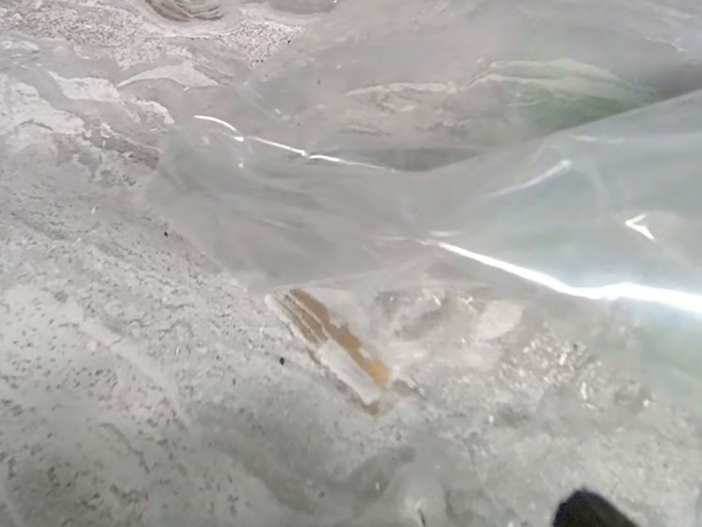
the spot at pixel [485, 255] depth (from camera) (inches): 7.8
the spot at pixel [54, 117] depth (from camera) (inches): 8.4
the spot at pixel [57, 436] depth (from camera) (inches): 6.2
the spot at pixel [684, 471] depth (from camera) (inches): 6.7
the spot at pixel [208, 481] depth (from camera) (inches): 6.2
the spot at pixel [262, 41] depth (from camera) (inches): 9.6
